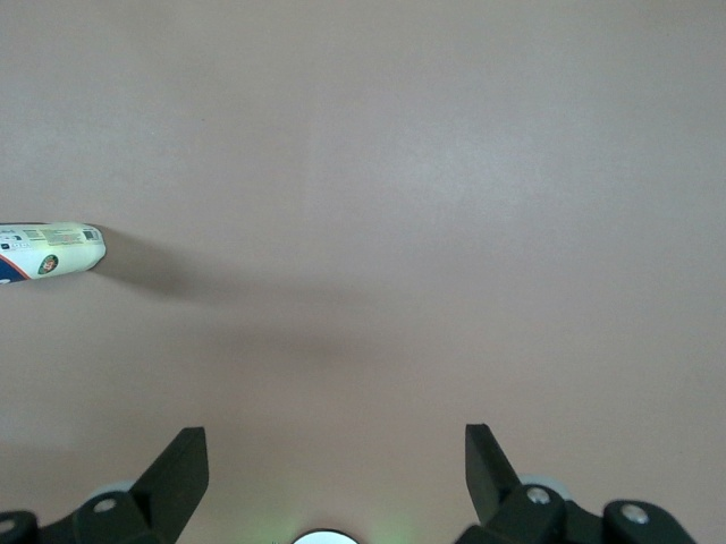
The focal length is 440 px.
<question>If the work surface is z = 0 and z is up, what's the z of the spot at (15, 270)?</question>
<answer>It's 15.6 cm up.</answer>
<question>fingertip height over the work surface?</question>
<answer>The tips are 48.6 cm up.</answer>
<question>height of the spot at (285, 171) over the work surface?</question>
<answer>Its height is 0.0 cm.</answer>
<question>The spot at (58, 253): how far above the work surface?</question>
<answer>It's 9.7 cm up.</answer>
